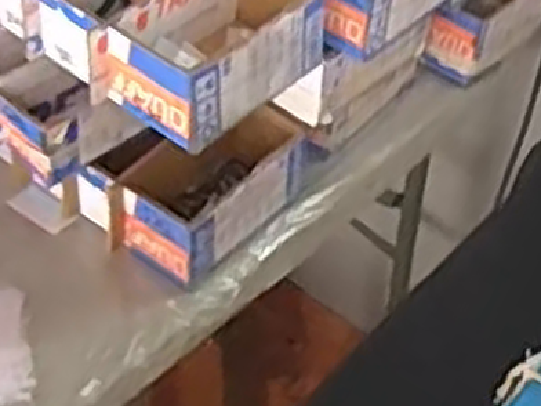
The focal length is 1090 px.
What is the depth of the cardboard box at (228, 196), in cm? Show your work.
Edge pixels: (130, 252), (290, 118)
True size ≈ 18.4 cm
Apparent size = sqrt((290 - 130)^2 + (252 - 118)^2) = 209 px
Distance = focal length * true size / apparent size = 1090 * 18.4 / 209 = 96.0 cm
